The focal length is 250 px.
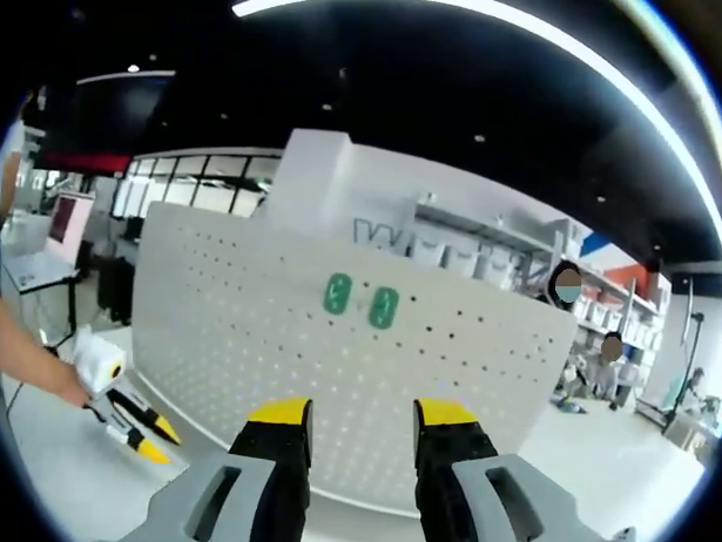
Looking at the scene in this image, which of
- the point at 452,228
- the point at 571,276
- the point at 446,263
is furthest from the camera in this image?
the point at 452,228

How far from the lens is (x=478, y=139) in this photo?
2018 mm

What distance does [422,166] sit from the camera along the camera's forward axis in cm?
265.8

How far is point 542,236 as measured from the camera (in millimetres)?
2331

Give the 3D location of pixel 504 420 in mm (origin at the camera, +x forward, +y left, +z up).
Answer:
(230, -179, -183)

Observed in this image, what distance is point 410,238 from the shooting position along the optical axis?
218.7cm

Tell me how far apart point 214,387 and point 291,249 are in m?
0.245

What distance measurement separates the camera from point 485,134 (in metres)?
1.995

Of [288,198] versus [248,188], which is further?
[248,188]

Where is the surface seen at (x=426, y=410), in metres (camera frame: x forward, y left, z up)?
(0.090, -0.028, -0.058)

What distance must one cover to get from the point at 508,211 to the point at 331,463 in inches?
117.27

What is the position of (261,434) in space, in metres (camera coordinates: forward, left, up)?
(0.065, 0.033, -0.054)

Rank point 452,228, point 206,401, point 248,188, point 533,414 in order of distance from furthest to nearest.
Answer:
point 248,188 > point 452,228 > point 206,401 > point 533,414

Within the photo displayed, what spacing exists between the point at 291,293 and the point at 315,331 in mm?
50

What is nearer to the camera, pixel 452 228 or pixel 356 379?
pixel 356 379

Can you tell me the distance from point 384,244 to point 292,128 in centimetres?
192.6

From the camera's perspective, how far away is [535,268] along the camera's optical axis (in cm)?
239.7

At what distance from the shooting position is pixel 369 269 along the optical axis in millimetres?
262

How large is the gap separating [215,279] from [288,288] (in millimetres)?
116

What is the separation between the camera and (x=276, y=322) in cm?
27.9

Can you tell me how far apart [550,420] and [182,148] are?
19.904ft

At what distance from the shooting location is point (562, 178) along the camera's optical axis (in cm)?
196.6

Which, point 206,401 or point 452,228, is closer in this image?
point 206,401
